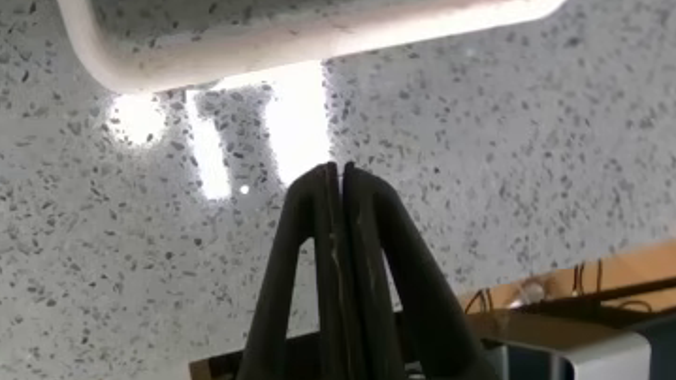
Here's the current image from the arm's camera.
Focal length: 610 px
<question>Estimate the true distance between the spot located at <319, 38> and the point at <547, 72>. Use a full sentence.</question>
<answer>In the real scene, the spot located at <319, 38> and the point at <547, 72> are separated by 0.108 meters, point to point.</answer>
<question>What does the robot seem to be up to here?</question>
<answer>It seems to be hovering its closed gripper over a speckled surface, but the exact task isn't clear.</answer>
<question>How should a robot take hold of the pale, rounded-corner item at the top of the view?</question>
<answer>Gently, by its rim</answer>
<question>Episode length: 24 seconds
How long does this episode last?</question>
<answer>The episode lasts 24 seconds.</answer>
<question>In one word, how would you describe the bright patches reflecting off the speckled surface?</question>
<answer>Glare</answer>
